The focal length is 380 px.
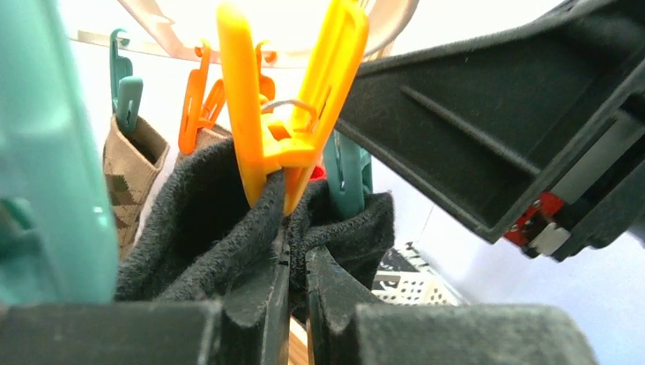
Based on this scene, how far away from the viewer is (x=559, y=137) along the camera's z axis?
10.9cm

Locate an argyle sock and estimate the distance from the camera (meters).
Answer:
[131,168], 0.276 meters

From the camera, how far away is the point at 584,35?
0.11 metres

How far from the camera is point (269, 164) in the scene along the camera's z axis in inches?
3.84

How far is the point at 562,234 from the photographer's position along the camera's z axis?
112mm

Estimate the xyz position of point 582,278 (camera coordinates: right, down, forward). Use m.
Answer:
(0.423, 0.156, 0.631)

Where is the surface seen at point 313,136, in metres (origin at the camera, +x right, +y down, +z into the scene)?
(-0.003, -0.012, 0.102)

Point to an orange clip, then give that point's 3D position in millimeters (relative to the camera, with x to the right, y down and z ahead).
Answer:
(294, 151), at (-7, -8, 98)

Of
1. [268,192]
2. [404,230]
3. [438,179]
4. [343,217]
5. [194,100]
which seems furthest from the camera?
[404,230]

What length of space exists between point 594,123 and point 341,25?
2.76 inches

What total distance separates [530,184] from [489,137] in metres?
0.02

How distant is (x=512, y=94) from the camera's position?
0.12 metres

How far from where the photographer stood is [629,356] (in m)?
0.58

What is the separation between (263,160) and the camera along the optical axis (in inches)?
3.76

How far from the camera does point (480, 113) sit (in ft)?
0.40

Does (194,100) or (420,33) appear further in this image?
(420,33)

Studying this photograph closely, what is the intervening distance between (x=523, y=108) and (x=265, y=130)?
7.8 cm

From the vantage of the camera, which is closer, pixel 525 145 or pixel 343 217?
pixel 525 145

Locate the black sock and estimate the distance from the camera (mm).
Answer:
(201, 215), 109 mm

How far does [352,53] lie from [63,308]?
0.260ft
